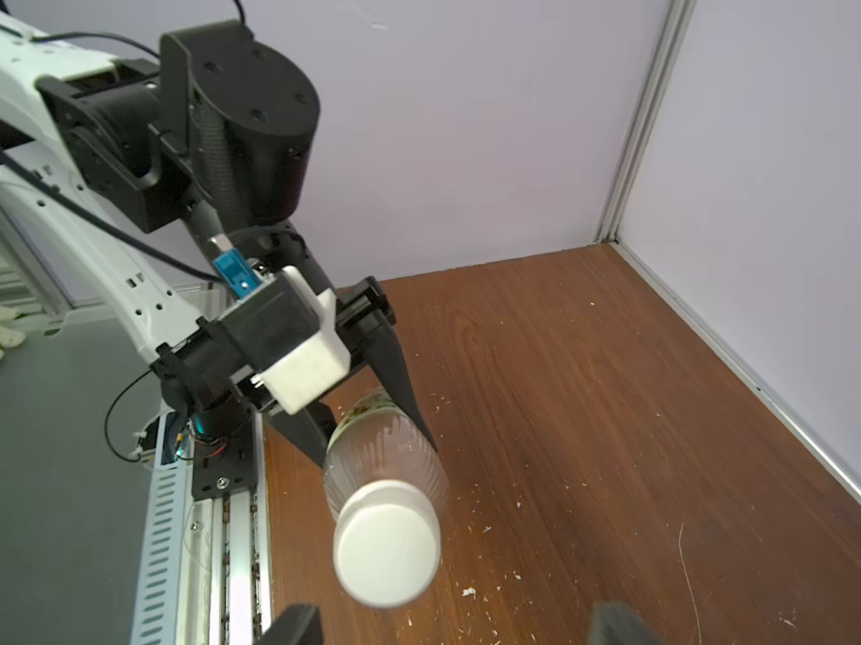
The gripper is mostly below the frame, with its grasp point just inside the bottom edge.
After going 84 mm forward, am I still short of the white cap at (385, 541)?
Nope
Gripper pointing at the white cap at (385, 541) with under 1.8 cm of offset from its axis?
Nope
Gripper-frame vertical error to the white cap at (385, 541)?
Down by 30 mm
